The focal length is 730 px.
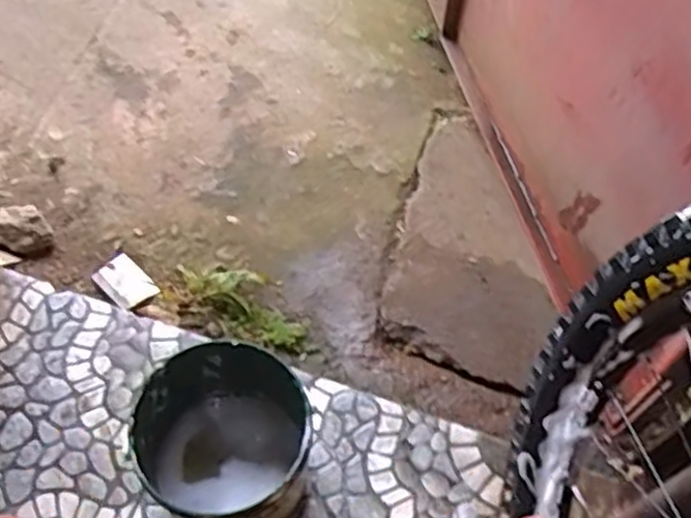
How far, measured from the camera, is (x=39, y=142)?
1.18 m

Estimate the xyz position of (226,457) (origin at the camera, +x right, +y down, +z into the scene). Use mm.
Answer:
(-134, 223, 825)

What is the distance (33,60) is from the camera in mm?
1297

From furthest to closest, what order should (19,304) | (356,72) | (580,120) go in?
(356,72) > (19,304) > (580,120)

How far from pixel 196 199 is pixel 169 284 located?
0.17m

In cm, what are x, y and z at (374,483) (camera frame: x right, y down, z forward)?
(3.5, 26.9, 87.9)

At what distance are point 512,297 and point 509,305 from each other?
0.042 ft

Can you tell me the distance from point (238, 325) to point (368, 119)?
0.45m

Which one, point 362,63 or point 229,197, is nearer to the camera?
point 229,197

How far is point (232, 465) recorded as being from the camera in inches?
32.30

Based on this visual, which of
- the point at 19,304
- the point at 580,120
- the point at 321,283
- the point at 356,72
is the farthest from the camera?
the point at 356,72

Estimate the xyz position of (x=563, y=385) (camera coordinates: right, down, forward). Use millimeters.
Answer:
(199, 116, 671)

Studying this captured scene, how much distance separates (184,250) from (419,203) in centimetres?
36.4

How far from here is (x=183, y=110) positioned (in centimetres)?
125.3

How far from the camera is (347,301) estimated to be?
1.05 metres

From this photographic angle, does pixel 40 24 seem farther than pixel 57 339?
Yes

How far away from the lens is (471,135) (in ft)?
4.02

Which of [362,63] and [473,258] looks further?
[362,63]

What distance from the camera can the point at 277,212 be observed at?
44.79 inches

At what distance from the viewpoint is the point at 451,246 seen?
1099mm

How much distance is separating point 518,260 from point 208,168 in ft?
1.66

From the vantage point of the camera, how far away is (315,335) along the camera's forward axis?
1016 mm

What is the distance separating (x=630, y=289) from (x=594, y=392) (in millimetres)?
125
